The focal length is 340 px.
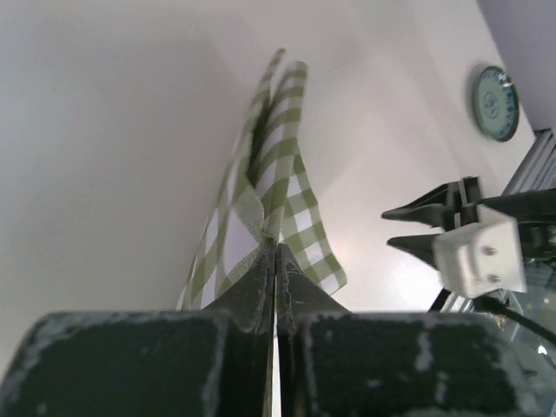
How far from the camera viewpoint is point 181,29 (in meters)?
0.380

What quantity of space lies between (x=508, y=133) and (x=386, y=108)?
0.338 metres

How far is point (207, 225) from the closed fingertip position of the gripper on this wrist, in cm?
24.5

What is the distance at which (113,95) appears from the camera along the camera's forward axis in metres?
0.345

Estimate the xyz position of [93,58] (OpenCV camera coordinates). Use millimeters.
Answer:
(-189, -152, 337)

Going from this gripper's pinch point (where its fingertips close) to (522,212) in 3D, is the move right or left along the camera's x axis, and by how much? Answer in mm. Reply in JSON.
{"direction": "right", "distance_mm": 197}

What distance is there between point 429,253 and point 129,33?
382mm

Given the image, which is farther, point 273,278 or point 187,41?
point 187,41

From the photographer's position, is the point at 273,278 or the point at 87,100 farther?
the point at 87,100

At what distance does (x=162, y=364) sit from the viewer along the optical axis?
3.1cm

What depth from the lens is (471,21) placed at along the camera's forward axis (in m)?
0.654

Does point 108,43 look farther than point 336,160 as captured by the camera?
No

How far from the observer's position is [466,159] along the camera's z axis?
63.4 cm

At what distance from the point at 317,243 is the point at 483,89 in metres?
0.491

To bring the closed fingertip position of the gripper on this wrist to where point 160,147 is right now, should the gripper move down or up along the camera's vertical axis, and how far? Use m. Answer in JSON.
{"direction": "up", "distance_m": 0.086}

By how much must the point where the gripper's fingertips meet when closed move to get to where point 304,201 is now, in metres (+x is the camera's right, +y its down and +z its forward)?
(0.034, -0.028, 0.301)

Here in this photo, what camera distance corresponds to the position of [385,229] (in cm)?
52.4

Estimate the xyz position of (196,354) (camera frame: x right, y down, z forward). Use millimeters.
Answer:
(-8, 14, 32)

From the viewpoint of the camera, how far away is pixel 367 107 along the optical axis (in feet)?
1.686

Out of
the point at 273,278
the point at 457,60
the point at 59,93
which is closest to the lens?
the point at 273,278

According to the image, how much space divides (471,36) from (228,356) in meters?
0.804

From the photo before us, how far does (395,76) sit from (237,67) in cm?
27.9

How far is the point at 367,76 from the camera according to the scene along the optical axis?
1.692 ft

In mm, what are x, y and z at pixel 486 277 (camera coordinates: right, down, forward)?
(135, 45, 220)

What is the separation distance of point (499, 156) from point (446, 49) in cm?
24.9

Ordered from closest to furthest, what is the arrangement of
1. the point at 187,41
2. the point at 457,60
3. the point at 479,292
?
the point at 479,292 < the point at 187,41 < the point at 457,60

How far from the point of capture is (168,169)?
1.210ft
